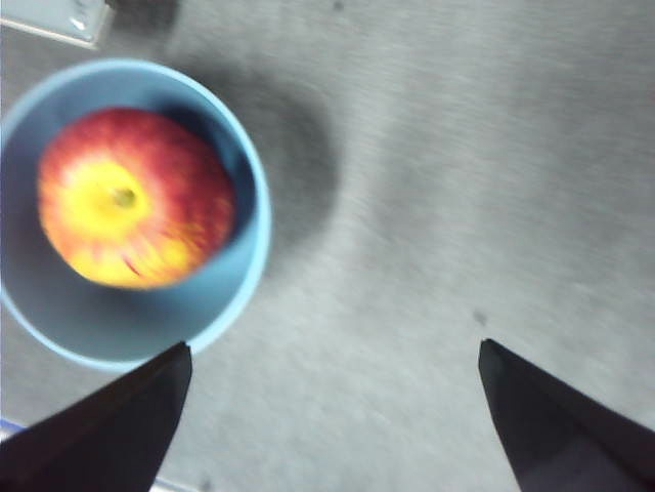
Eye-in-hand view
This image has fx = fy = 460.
**Question:** Forward distance along the tool axis, fingertips to the apple?
**Answer:** 2.5 in

**Question:** Alignment to the apple, two components please: lateral and vertical.
**Answer:** left: 3.0 in and up: 0.9 in

**Question:** Tell me the gap between the fingertips and the blue bowl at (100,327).
**Answer:** 5.2 in

